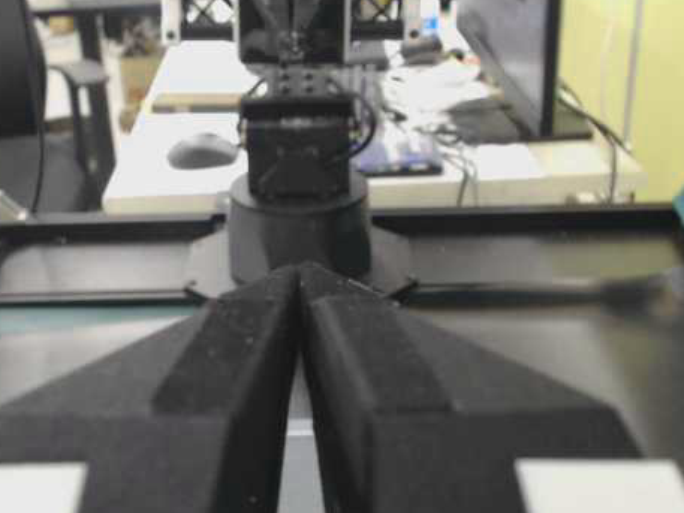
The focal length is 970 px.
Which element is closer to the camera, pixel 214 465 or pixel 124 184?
pixel 214 465

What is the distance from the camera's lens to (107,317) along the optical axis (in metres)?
0.773

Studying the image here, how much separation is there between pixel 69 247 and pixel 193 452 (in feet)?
2.797

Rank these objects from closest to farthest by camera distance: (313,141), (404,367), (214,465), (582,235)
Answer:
(214,465), (404,367), (313,141), (582,235)

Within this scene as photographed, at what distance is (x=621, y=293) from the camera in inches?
32.53

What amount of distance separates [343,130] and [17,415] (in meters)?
0.653

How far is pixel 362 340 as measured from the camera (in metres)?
0.110

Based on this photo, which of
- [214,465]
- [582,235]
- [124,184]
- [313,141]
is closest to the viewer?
[214,465]

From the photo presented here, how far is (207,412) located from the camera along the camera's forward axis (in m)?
0.087

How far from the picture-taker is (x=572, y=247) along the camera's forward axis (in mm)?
905

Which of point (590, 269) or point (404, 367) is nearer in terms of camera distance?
point (404, 367)

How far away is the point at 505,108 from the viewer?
1469 mm

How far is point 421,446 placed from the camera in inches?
3.19

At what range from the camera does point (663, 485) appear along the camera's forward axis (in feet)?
0.262

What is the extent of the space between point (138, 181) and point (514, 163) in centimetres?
48.4

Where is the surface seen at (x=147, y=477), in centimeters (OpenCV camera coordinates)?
(-1.6, 1.8, 7.9)

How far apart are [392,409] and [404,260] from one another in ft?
2.494

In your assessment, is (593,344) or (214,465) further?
(593,344)

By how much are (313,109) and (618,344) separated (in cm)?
29.3

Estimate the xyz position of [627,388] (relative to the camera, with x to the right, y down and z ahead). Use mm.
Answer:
(203, 94, 706)

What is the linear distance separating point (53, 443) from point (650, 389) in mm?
674

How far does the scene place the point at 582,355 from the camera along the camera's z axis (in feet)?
2.434

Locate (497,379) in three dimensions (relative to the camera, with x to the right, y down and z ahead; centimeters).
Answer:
(1.5, 1.2, 9.5)
